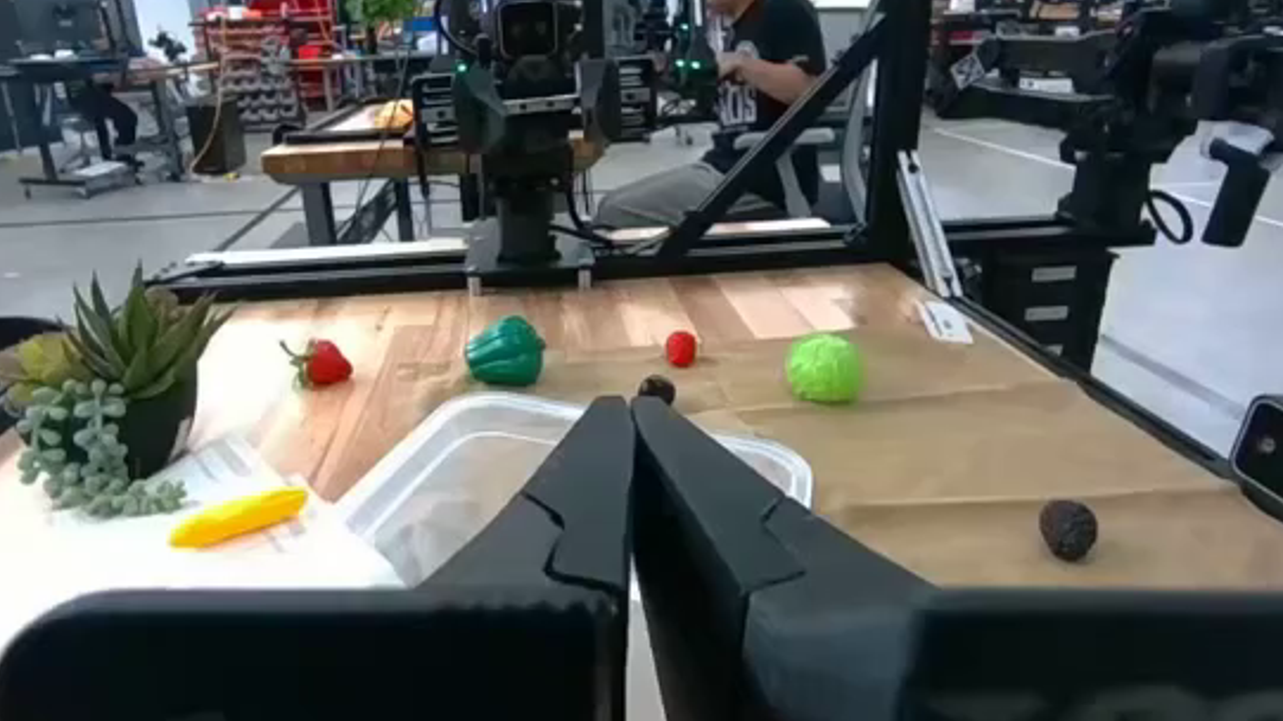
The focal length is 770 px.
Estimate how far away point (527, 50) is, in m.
0.611
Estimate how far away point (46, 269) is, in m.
3.681
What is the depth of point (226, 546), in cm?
35.7
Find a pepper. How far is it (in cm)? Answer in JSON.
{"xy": [506, 352], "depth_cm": 54.3}
